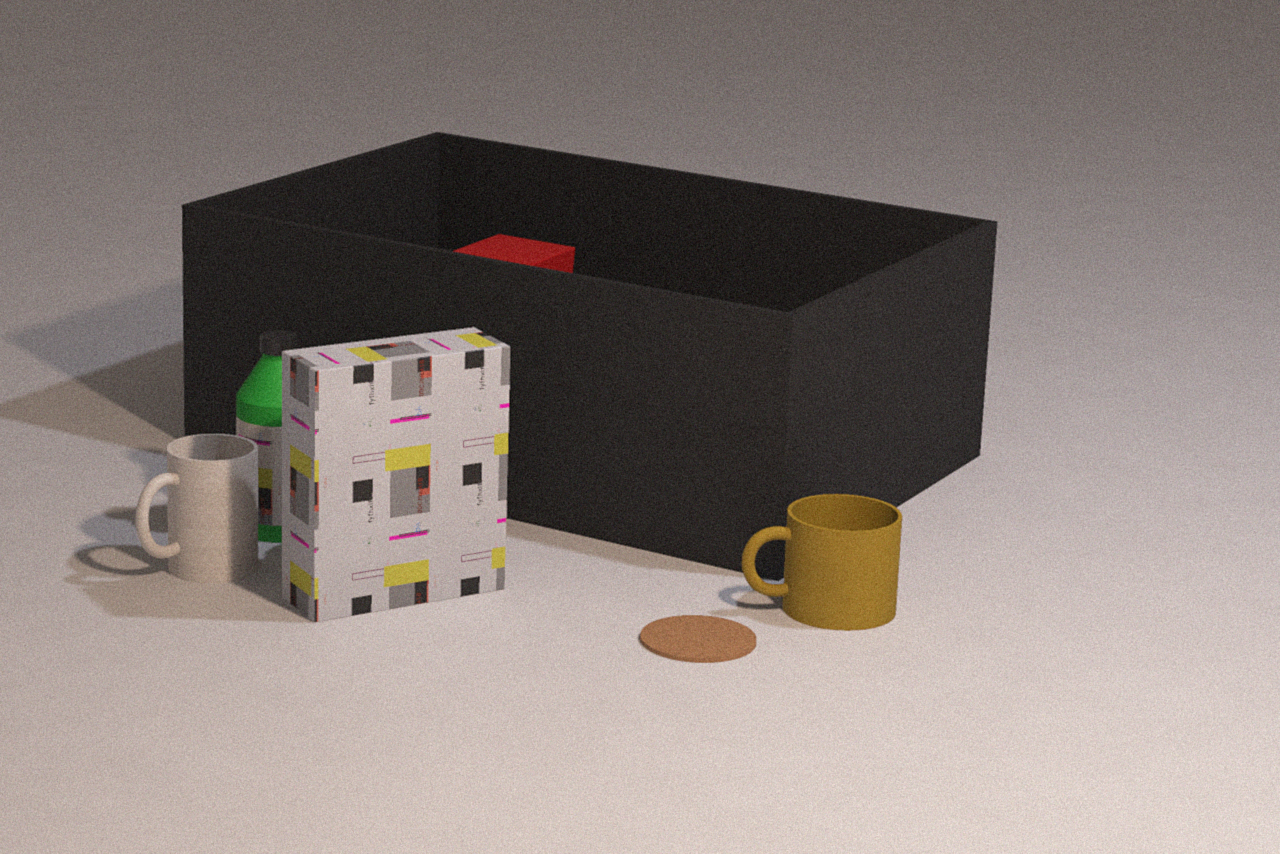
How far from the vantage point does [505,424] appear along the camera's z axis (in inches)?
88.88

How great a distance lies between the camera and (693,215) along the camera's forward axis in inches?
108.40

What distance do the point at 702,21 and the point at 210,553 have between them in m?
2.74

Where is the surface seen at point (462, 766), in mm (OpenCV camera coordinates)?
(-120, 229, 1977)

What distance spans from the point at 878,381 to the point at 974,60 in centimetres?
226.5

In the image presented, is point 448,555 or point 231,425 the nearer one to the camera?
point 448,555

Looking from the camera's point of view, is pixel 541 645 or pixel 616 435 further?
pixel 616 435

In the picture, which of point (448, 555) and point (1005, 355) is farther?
point (1005, 355)

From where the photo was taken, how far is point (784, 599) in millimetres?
2273

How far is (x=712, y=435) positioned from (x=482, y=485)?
19.9 centimetres

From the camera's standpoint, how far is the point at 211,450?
2327 millimetres

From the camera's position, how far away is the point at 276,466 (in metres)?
2.36

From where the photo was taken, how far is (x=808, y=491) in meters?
2.36

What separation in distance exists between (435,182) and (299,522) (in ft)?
2.43

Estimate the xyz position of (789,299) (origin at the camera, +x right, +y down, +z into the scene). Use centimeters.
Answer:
(13.9, -11.9, 272.3)

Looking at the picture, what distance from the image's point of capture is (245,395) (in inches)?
92.96

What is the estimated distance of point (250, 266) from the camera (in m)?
2.53
